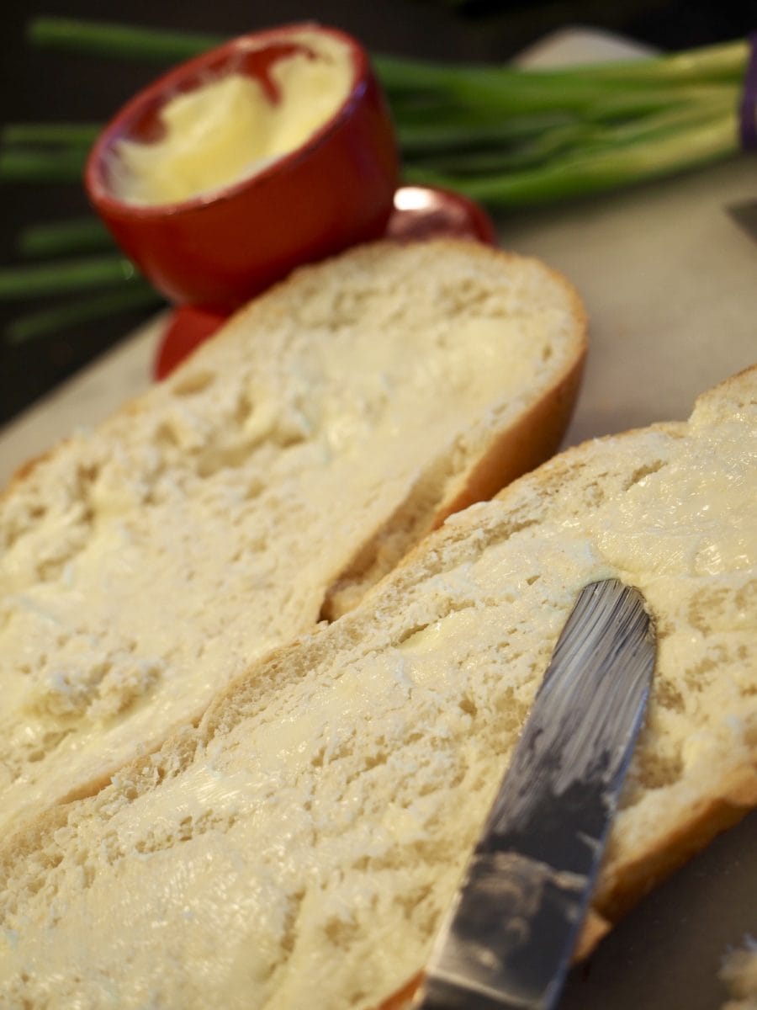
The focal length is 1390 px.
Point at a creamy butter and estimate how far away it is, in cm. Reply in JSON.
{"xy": [234, 125], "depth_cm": 36.2}
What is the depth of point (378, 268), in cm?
34.7
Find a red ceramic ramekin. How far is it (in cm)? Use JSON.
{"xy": [263, 200], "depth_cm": 34.3}
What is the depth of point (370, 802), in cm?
25.4
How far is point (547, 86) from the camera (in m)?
0.397
